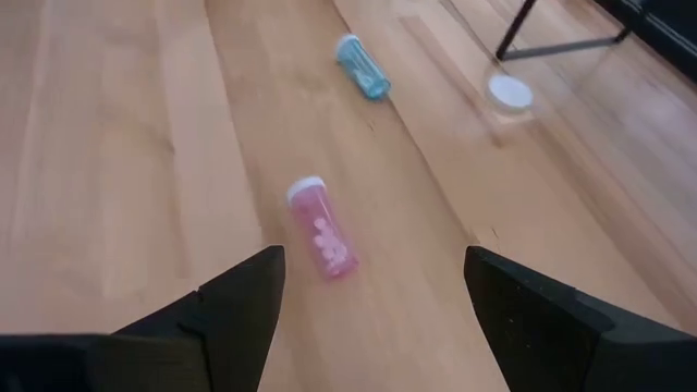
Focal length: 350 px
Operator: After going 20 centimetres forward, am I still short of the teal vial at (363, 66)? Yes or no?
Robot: yes
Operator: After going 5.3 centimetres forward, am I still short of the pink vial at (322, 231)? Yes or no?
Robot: yes
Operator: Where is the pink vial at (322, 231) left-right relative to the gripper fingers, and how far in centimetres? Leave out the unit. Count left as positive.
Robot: 2.6
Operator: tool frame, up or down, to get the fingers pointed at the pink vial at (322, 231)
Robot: down
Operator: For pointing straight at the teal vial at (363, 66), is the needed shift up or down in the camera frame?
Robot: up
